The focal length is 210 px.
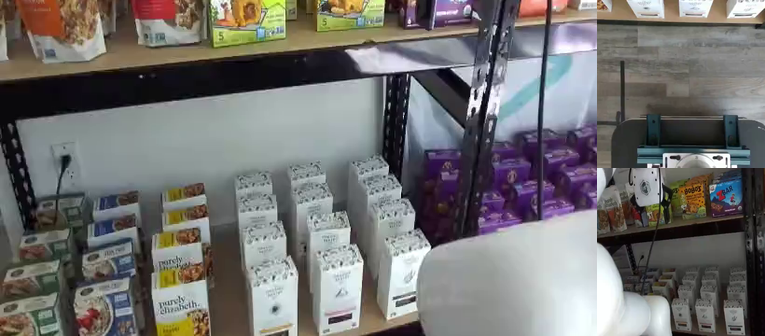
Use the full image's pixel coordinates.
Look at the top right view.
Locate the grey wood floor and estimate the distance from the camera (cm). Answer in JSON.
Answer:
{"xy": [701, 70], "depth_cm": 99.2}

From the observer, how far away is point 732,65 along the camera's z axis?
3.257 ft

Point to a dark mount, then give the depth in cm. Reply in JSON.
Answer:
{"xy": [693, 140], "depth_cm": 64.9}

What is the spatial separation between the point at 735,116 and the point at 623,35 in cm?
65.4

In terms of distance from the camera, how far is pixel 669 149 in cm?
58.4

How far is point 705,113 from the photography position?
985 millimetres

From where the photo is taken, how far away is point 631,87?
992mm

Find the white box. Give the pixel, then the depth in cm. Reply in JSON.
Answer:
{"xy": [646, 7], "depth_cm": 80.8}

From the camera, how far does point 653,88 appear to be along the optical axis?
0.991 metres

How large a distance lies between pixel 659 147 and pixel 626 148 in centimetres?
11.9

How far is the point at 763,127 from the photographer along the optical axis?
0.662 metres

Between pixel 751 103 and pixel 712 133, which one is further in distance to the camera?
pixel 751 103

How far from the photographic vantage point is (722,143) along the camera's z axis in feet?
2.114

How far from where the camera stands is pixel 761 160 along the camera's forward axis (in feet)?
2.142

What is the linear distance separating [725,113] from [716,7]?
47.5 centimetres

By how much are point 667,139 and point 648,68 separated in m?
0.435

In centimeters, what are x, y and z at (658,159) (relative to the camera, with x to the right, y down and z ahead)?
(-6.2, 21.0, 58.8)

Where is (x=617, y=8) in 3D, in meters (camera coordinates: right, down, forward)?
(-0.276, -0.329, 0.928)

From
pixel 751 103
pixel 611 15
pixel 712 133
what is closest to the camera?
pixel 712 133

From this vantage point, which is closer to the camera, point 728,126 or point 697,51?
point 728,126
